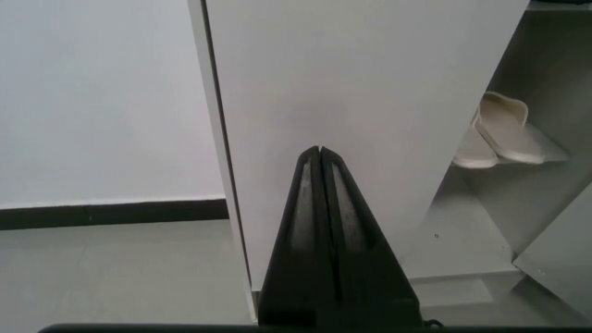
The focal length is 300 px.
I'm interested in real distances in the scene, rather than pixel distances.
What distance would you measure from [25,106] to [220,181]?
34.5 cm

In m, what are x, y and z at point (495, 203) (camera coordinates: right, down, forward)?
(0.369, 0.061, 0.553)

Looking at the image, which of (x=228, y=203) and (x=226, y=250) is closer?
(x=228, y=203)

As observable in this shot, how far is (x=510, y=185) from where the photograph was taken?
1.694 feet

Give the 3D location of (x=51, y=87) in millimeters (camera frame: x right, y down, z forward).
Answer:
(-386, -131, 476)

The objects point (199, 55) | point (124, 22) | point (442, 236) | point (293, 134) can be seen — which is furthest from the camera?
point (442, 236)

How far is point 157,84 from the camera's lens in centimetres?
48.5

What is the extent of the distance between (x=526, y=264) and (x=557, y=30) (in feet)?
1.152

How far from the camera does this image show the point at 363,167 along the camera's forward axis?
301mm

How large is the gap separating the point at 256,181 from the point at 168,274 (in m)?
0.432

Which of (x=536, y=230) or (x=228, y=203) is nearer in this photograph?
(x=228, y=203)

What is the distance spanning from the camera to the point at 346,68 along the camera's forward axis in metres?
0.228

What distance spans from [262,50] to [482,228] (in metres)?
0.536

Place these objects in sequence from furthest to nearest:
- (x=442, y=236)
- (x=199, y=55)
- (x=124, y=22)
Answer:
1. (x=442, y=236)
2. (x=124, y=22)
3. (x=199, y=55)

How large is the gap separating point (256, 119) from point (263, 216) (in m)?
0.125

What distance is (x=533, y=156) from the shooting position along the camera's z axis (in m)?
0.379

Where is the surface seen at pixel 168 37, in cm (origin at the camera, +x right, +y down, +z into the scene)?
(-18.4, -19.3, 43.9)

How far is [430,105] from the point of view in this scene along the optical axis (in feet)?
0.852

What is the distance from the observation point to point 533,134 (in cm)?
43.7

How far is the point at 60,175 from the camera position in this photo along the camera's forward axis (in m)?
0.593

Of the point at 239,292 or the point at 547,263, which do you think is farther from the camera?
the point at 239,292

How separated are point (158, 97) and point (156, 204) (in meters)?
0.261

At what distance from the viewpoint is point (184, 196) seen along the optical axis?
25.70 inches
